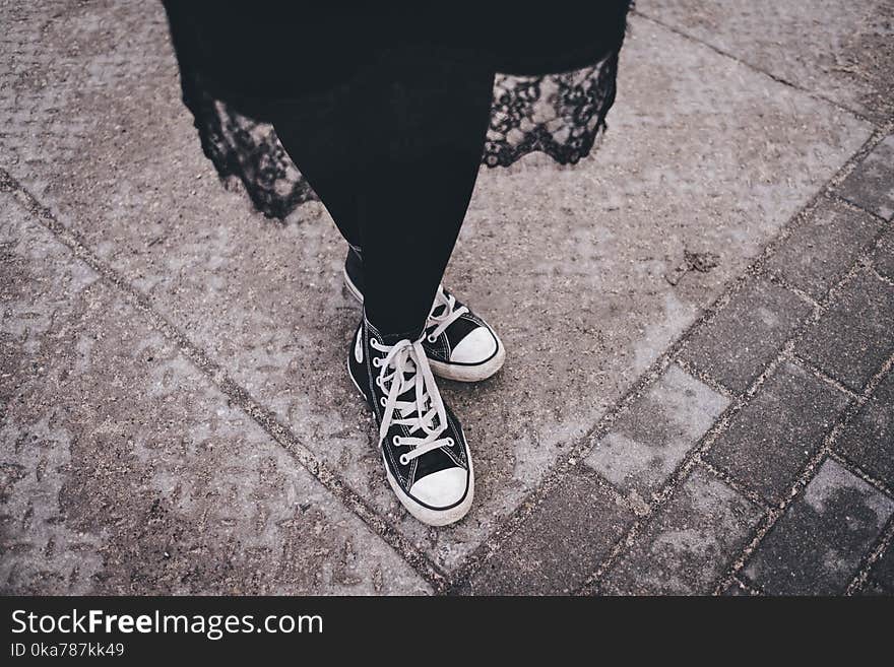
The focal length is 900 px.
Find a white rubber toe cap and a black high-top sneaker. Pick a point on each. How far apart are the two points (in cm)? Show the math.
White rubber toe cap: pixel (441, 487), depth ≈ 101.4 cm
Black high-top sneaker: pixel (412, 426), depth ≈ 104.1 cm
Gap across the image ≈ 7.4 cm
Depth gap = 104.1 − 101.4 = 2.7 cm
Straight-line distance = √(gap across the image² + depth gap²) = √(7.4² + 2.7²) = 7.9 cm
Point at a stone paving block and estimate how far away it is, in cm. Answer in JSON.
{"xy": [556, 541], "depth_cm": 102.1}
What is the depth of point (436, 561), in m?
1.01
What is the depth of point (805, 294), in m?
1.21
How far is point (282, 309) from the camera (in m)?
1.20
